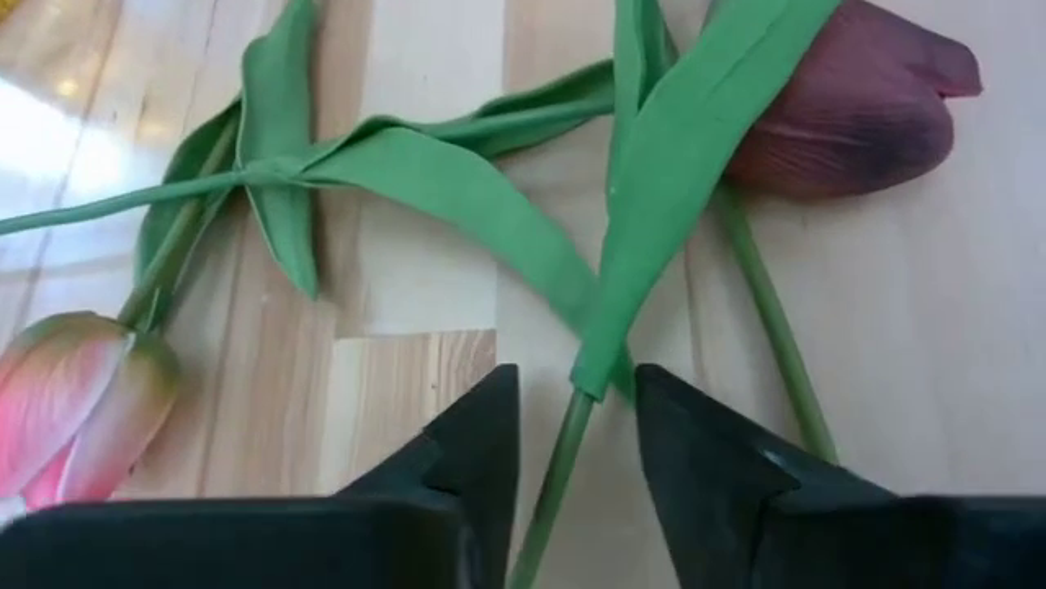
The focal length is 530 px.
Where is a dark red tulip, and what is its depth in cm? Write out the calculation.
Pixel: (850, 107)
Endpoints: (795, 75), (927, 170)
Size in the image = √((927 − 795)² + (170 − 75)²) = 163 px
Real size ≈ 3.0 cm
Distance from the camera = focal length × real size ÷ size in the image = 530 × 3.0 ÷ 163 = 9.8 cm
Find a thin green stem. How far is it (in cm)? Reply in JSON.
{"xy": [553, 475], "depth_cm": 10.7}
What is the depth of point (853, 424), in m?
0.099
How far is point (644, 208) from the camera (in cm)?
9.8
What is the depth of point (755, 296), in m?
0.109
